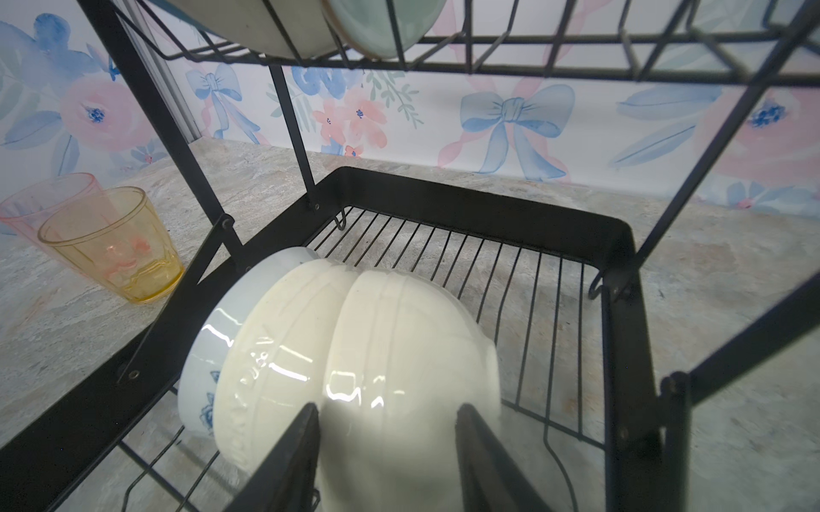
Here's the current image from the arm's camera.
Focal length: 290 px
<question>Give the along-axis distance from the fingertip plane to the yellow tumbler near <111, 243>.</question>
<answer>about 17.1 cm</answer>
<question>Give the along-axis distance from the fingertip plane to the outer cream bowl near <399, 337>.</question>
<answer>about 2.2 cm</answer>
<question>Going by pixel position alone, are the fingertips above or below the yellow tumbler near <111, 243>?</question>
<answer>below</answer>
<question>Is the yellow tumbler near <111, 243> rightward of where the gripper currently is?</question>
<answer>no</answer>
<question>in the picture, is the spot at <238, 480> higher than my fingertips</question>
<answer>no</answer>
